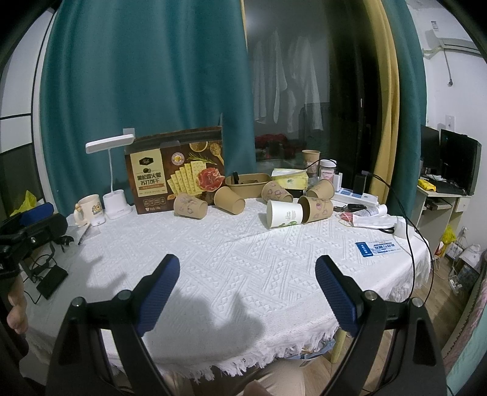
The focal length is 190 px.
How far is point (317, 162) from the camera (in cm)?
70.5
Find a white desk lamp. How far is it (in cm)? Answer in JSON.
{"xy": [115, 202], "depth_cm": 57.9}
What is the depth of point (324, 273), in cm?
9.6
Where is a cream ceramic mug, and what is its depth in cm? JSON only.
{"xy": [88, 208], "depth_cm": 50.2}
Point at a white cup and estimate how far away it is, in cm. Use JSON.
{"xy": [281, 213], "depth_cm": 45.2}
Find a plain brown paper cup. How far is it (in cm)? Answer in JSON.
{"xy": [227, 199], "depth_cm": 56.1}
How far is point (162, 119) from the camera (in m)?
0.589
